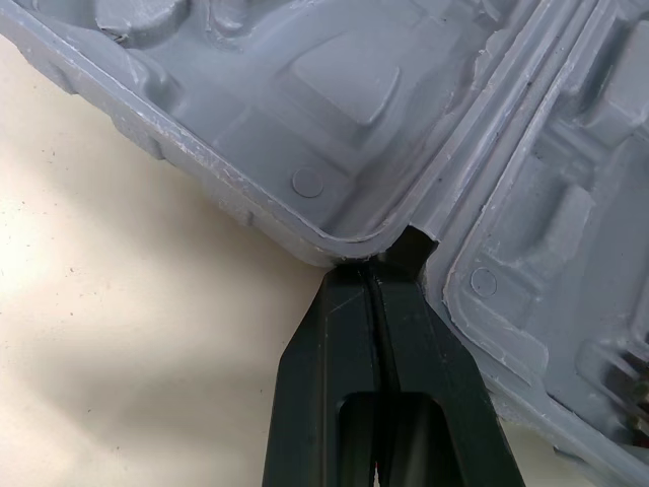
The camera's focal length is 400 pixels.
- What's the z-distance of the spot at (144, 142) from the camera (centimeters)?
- 8.6 centimeters
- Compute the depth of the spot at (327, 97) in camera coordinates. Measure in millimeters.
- 110 millimeters
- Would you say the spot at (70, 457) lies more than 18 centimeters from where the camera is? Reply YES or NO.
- NO
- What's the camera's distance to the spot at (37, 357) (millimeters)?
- 80 millimeters
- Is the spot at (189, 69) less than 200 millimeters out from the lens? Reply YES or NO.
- YES
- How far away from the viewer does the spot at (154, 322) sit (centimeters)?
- 8.8 centimeters
